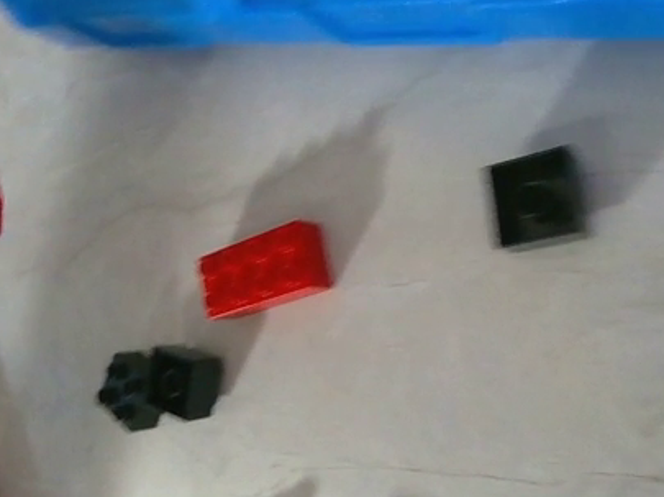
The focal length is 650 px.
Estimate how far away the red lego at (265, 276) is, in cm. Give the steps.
True size ≈ 3.4 cm
Opposite edges: (253, 237), (275, 306)
Size in pixels = √((275 - 253)² + (306 - 237)²) = 72 px
Distance = focal length × true size / size in pixels = 650 × 3.4 / 72 = 30.7 cm
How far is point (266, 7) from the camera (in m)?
0.254
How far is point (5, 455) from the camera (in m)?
0.434
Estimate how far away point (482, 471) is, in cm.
26.2
